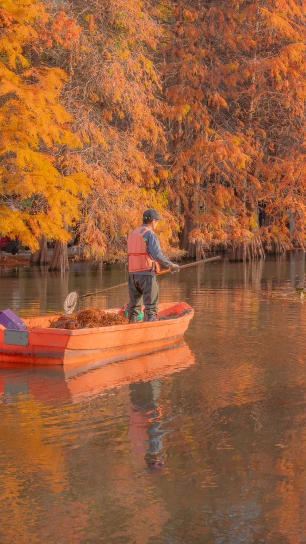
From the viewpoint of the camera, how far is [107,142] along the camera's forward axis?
1306 inches

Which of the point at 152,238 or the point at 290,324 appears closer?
the point at 152,238

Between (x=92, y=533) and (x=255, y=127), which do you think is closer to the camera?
(x=92, y=533)

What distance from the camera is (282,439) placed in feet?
32.7

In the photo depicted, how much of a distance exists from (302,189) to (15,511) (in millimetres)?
30833

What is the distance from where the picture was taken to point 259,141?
39.1m

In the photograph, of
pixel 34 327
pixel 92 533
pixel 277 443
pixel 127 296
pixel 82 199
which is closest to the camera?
pixel 92 533

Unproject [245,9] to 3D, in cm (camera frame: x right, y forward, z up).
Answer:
(362, 3826, 1021)

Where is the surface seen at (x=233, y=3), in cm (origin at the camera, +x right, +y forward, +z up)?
(322, 3873, 1057)

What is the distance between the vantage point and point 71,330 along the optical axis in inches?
554

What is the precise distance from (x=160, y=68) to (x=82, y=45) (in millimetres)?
5992

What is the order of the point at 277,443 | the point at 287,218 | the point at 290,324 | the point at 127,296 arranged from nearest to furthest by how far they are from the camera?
1. the point at 277,443
2. the point at 290,324
3. the point at 127,296
4. the point at 287,218

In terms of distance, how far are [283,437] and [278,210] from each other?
29.2m

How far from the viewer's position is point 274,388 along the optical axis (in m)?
12.7

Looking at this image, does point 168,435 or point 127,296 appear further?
point 127,296

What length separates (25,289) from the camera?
27.8m

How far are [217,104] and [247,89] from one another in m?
1.89

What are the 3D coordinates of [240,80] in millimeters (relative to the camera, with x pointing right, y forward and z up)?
(3447, 38899, 7523)

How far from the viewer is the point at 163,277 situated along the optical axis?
33.9 metres

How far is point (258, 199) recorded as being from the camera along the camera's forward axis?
125 ft

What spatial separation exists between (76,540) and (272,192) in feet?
106

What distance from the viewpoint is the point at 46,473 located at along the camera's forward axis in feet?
28.3

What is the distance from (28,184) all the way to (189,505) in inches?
878
